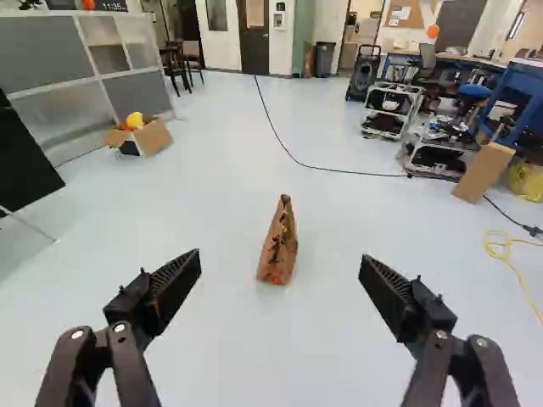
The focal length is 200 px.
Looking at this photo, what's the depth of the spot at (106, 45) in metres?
1.97 meters
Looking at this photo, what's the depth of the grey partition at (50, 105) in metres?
1.75 meters
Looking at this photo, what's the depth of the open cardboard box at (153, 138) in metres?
2.13 meters
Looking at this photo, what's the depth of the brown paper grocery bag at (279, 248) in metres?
0.97 meters
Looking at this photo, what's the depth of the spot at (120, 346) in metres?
0.09 meters
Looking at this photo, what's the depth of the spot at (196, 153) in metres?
2.23 meters
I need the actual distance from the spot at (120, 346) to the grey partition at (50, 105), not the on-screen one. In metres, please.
2.77 meters
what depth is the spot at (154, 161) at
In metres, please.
2.09 meters
